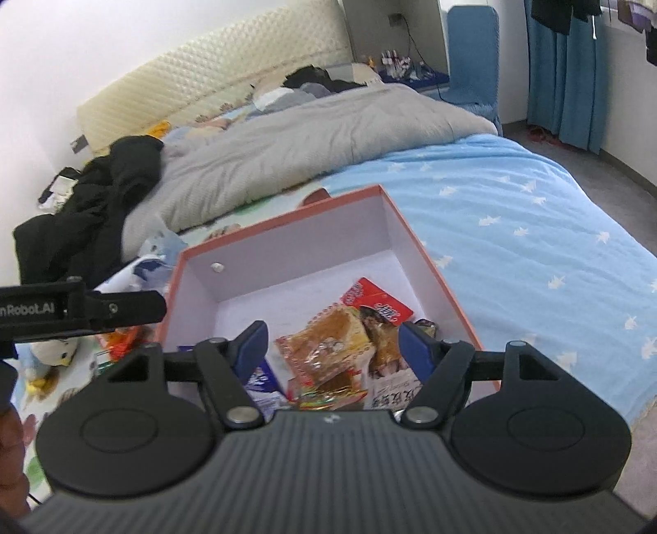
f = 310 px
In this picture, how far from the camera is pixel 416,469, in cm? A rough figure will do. Approx. 4 centimetres
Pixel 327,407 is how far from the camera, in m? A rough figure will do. Approx. 0.28 metres
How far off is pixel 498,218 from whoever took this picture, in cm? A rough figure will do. Approx. 46 centimetres
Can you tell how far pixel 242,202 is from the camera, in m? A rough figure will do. Approx. 0.68 metres
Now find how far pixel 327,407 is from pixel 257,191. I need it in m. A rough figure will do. Approx. 0.52 metres
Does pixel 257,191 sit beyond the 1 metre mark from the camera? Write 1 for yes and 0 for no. 0
